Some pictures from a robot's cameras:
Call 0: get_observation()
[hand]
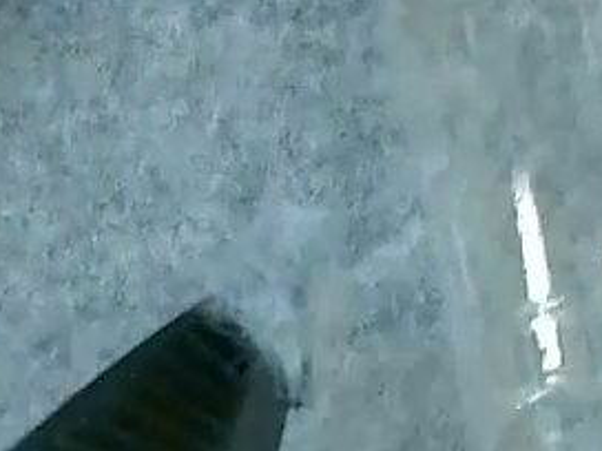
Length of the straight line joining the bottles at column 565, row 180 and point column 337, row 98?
roughly 4.1 centimeters
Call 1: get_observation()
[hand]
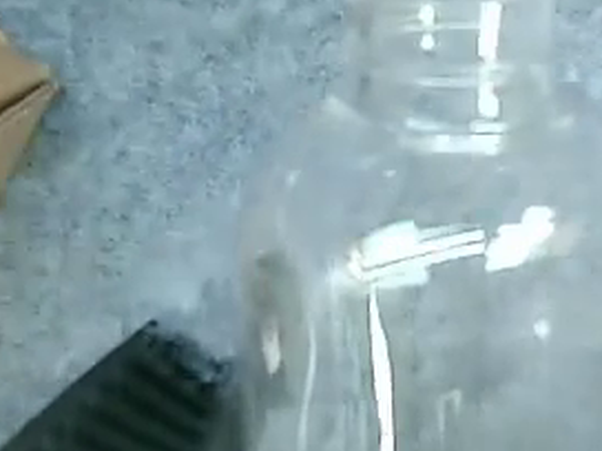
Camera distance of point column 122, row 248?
roughly 16.9 centimeters
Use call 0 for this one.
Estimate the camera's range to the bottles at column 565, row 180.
roughly 16.8 centimeters
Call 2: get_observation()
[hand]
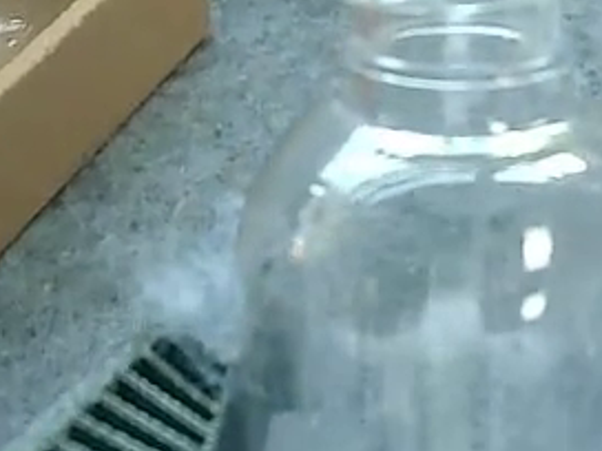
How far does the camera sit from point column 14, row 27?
roughly 27.2 centimeters
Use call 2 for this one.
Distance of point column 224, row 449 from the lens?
roughly 10.9 centimeters
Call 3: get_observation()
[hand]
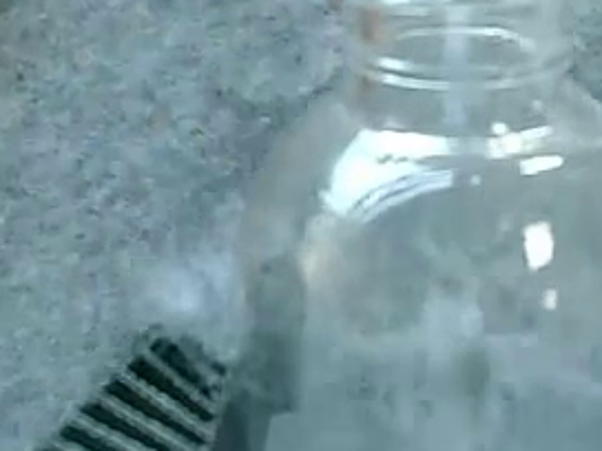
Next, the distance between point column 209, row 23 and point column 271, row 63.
roughly 2.0 centimeters
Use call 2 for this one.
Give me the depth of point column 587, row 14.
roughly 25.9 centimeters
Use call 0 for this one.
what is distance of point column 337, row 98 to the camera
roughly 16.5 centimeters
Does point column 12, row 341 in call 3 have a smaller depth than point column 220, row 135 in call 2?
yes
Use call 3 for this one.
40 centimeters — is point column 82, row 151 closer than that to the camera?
yes
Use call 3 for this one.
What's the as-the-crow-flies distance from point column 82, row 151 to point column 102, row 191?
roughly 1.2 centimeters
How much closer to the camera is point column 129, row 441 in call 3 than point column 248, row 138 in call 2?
14.2 centimeters
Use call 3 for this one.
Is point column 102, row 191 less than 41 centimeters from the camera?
yes
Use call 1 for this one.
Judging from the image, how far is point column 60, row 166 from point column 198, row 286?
roughly 3.0 centimeters
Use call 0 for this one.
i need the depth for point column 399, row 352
roughly 18.2 centimeters
